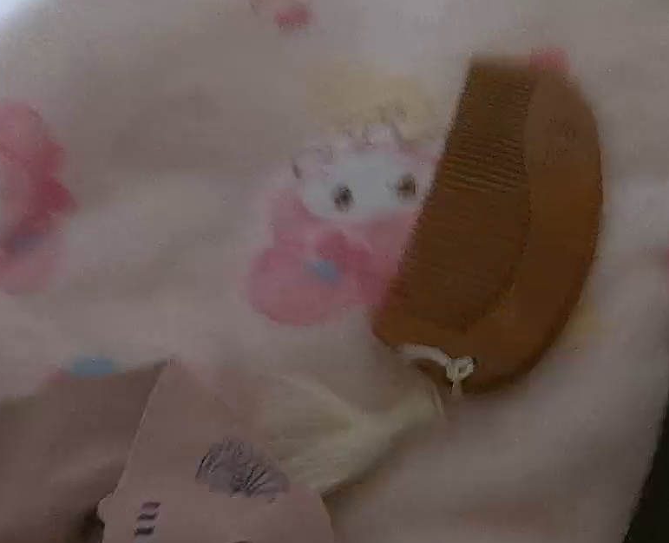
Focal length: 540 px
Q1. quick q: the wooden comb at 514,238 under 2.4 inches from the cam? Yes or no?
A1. no

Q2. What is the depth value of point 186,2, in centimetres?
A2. 20.6 centimetres or so.

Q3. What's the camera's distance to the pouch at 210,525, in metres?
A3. About 0.072 metres.

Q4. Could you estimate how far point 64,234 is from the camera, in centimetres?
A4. Close to 17.2 centimetres.

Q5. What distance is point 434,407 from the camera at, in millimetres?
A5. The camera is 129 millimetres from point 434,407.

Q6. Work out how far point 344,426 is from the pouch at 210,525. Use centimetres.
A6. Just about 6.1 centimetres.

